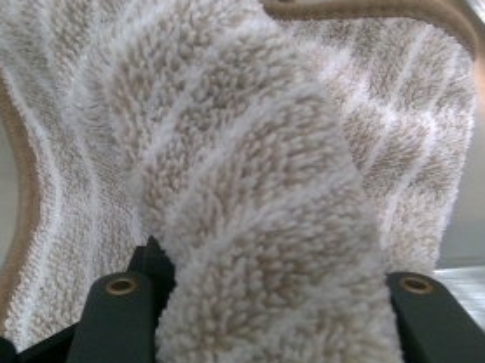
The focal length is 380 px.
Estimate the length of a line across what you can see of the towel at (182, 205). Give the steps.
Real size ≈ 13.3 cm
Edge pixels: (20, 205), (450, 205)
Apparent size = 450 − 20 = 430 px
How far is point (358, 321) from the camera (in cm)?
6.0
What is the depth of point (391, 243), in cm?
10.9
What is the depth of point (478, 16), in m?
0.200
